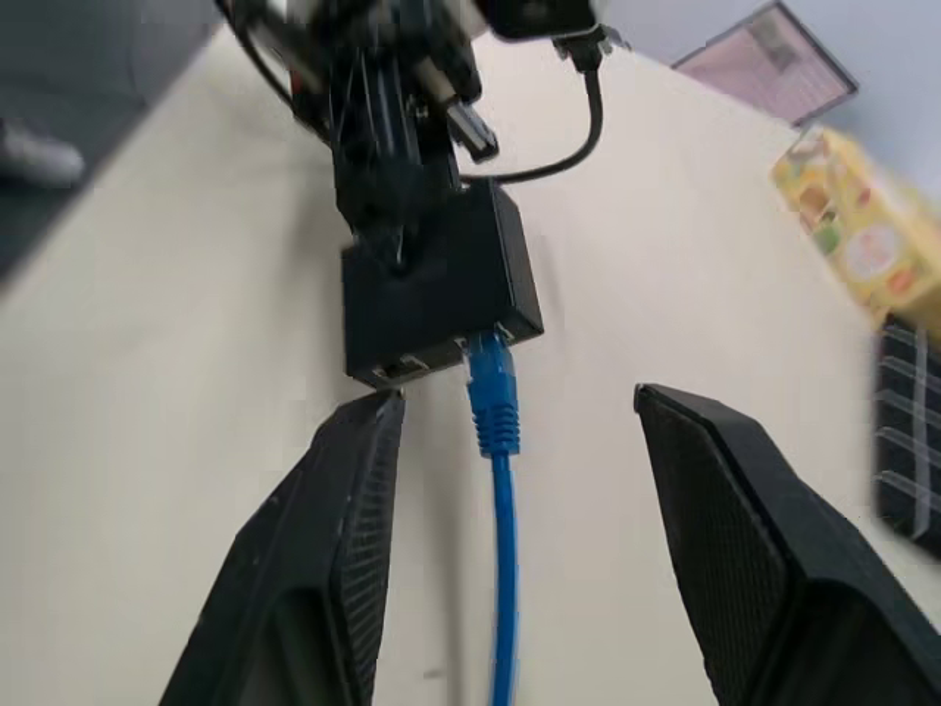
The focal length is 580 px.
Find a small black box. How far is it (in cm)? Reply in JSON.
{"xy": [465, 286], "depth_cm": 16.2}
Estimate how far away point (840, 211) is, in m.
0.475
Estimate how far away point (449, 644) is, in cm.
18.1
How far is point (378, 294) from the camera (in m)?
0.174
